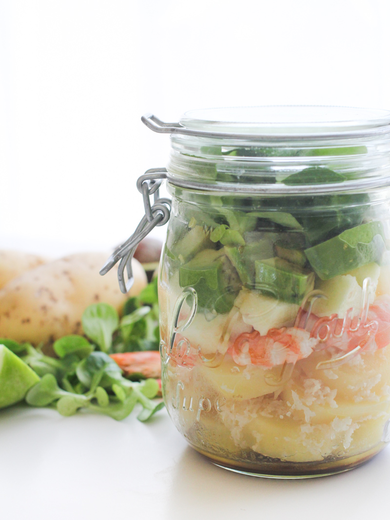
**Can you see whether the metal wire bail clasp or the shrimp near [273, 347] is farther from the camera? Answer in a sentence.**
Comparing the metal wire bail clasp with the shrimp near [273, 347], the object at greater depth is the metal wire bail clasp.

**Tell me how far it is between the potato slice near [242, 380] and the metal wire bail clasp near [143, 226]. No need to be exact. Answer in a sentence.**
The 3D distance between the potato slice near [242, 380] and the metal wire bail clasp near [143, 226] comes to 83 mm.

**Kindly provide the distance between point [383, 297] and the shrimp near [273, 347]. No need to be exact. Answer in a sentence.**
As the crow flies, point [383, 297] to the shrimp near [273, 347] is 47 mm.

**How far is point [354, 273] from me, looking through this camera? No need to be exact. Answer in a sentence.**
Point [354, 273] lies at roughly 304 mm from the camera.

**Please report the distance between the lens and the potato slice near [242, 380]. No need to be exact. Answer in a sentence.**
Relative to the camera, the potato slice near [242, 380] sits at a depth of 309 mm.

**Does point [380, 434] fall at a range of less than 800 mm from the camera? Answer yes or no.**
yes

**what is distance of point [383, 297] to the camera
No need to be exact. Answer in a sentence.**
Looking through the camera, point [383, 297] is about 315 mm away.

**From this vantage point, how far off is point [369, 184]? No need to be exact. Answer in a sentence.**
The depth of point [369, 184] is 311 mm.

